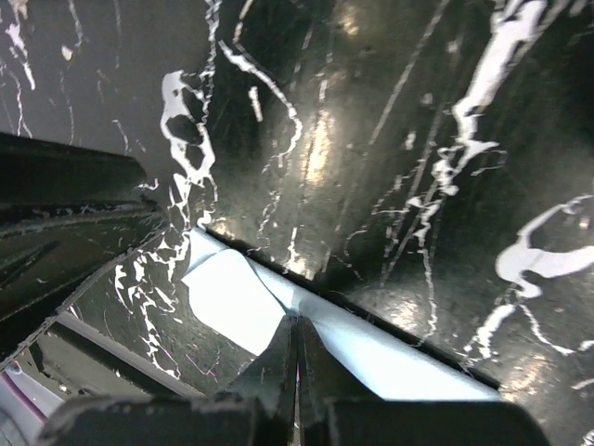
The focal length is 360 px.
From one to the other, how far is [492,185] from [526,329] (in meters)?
0.06

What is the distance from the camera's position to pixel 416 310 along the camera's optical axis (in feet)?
0.47

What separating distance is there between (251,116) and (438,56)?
64 millimetres

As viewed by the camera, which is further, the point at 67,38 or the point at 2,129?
the point at 2,129

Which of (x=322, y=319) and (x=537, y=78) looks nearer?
(x=537, y=78)

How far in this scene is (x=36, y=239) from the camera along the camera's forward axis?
0.09m

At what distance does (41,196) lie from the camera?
0.09 m

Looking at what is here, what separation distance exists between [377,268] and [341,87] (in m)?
0.07

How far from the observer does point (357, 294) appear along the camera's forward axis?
152mm

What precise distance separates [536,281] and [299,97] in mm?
96

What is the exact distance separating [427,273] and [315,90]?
75 millimetres

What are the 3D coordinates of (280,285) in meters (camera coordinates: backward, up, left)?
(-0.154, -0.025, 0.008)

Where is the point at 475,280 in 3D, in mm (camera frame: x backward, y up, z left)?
(-124, -18, -60)

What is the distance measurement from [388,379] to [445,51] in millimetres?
119

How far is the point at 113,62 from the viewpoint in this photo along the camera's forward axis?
5.61 inches

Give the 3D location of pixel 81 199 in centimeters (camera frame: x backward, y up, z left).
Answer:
(-10.5, 0.8, 6.4)

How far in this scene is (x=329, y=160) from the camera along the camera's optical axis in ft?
0.41

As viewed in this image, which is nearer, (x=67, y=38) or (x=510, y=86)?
(x=510, y=86)

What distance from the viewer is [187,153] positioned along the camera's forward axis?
0.500 ft

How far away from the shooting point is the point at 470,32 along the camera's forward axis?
0.09 metres

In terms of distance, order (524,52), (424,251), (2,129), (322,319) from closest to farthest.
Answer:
1. (524,52)
2. (424,251)
3. (322,319)
4. (2,129)

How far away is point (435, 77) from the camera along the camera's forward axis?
9.6cm

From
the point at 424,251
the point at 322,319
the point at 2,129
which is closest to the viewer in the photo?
the point at 424,251
